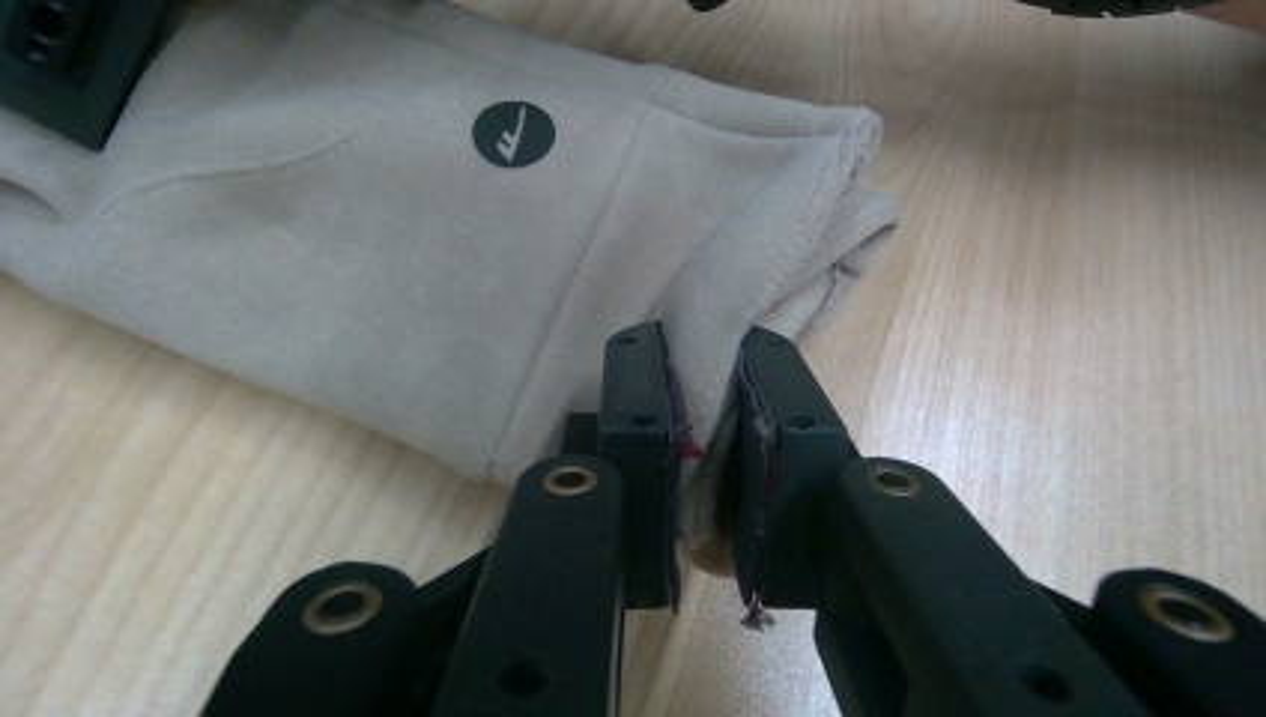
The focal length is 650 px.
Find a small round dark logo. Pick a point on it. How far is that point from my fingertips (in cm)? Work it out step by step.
Where the fingertips would meet: pixel (688, 402), depth ≈ 11.4 cm
Small round dark logo: pixel (512, 132), depth ≈ 13.7 cm
Forward = object depth - fingertip depth = 13.7 - 11.4 = 2.3 cm
Right of the fingertips ≈ -3.5 cm
Down from the fingertips ≈ -5.5 cm
Straight-line distance = √(forward² + right² + down²) = √(2.3² + (-3.5)² + (-5.5)²) = 6.9 cm
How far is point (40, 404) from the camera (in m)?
0.136
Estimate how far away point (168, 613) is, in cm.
11.6
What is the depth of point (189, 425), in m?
0.134
